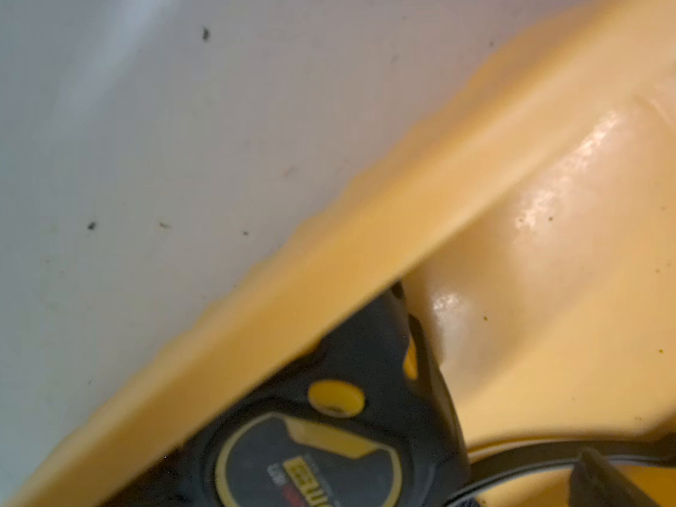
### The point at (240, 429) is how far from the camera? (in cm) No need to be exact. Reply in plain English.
From where the picture was taken, the point at (240, 429) is about 8 centimeters away.

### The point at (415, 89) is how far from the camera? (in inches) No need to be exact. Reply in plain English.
The point at (415, 89) is at a depth of 3 inches.

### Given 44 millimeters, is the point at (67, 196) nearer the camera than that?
no

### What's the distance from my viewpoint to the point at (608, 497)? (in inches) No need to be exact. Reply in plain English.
The z-distance from the camera to the point at (608, 497) is 3 inches.

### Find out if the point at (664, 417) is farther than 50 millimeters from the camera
yes

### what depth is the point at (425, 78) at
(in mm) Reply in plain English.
Seen from the camera, the point at (425, 78) lies at a depth of 84 millimeters.

